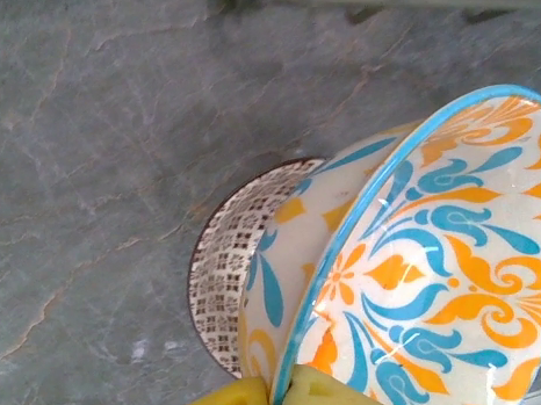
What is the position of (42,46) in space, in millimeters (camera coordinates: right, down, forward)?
(-116, -79, 235)

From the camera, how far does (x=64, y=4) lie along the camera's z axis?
0.233 metres

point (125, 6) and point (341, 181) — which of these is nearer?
point (341, 181)

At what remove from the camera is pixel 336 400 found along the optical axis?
7.4cm

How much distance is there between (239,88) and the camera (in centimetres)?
25.3

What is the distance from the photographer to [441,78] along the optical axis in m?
0.269

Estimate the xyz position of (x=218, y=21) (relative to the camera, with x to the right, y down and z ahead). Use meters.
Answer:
(-0.027, -0.095, 0.246)

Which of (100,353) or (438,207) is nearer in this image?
(438,207)

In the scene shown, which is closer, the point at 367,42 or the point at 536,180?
the point at 536,180

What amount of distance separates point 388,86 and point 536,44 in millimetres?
96

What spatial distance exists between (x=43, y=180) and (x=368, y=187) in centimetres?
21.4

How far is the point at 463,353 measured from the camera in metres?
0.155

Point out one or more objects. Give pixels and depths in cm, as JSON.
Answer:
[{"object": "patterned bowl", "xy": [224, 277], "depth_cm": 18.8}]

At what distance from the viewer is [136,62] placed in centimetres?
24.3

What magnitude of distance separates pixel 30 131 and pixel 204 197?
97 mm

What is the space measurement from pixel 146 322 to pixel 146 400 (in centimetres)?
5.2

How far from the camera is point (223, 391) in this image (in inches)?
3.10

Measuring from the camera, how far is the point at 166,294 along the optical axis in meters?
0.266
